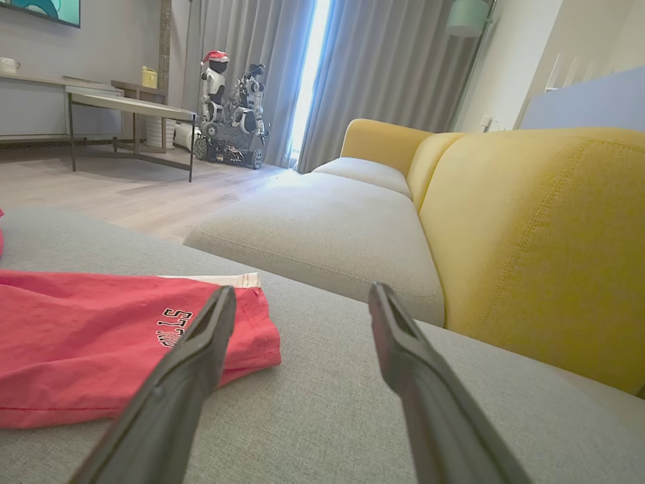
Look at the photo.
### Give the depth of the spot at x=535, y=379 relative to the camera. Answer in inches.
The spot at x=535, y=379 has a depth from the camera of 15.0 in.

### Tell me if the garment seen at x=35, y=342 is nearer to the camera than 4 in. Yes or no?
no

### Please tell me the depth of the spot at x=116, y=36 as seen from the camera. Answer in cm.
Along the camera's viewing axis, the spot at x=116, y=36 is 279.5 cm out.

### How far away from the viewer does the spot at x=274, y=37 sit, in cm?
The estimated depth of the spot at x=274, y=37 from the camera is 360.5 cm.

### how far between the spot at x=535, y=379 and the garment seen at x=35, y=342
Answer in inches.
A straight line from the spot at x=535, y=379 to the garment seen at x=35, y=342 would be 19.1 in long.

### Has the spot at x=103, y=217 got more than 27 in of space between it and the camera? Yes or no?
yes

